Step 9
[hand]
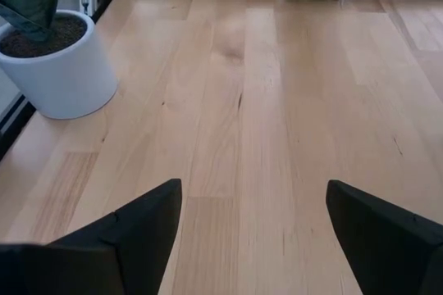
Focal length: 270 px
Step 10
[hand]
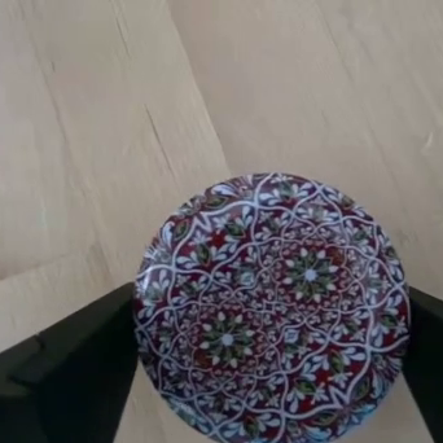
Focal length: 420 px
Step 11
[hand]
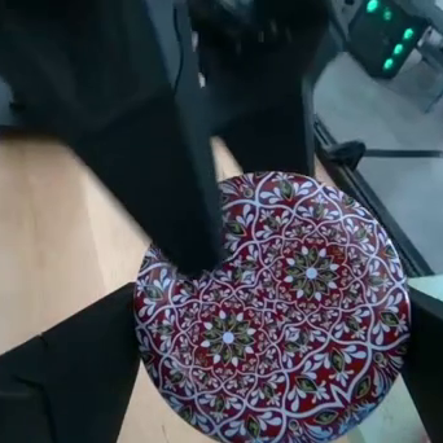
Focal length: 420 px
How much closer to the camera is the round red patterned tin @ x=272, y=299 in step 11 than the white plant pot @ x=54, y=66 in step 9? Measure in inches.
5.8 in
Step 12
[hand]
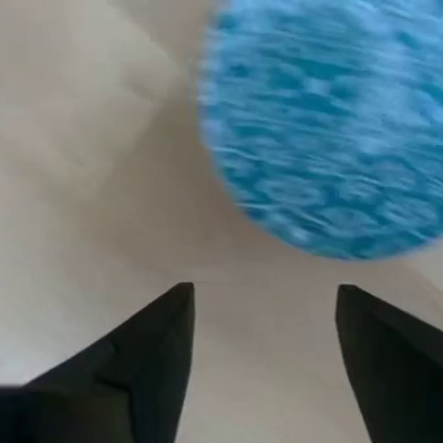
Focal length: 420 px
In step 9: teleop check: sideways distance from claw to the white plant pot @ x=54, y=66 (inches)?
left by 6.9 in
